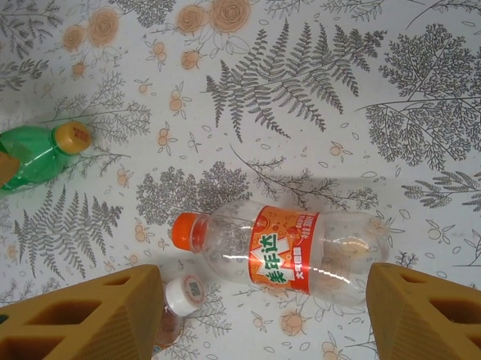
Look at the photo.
[request] Look at the white cap at (184,294): is the orange label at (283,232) to its left or its right in the photo?
[reply] right
[request] The orange label: which way does the green bottle have to move to get there, right or left?
[reply] right
[request] Would going 20cm forward leave the gripper's fingertips short of the orange label? Reply YES or NO.
[reply] NO.
[request] In the image, is the white cap at (184,294) down or up with respect to the green bottle?
[reply] down
[request] To land on the green bottle, should the orange label move up or down on screen?
[reply] up
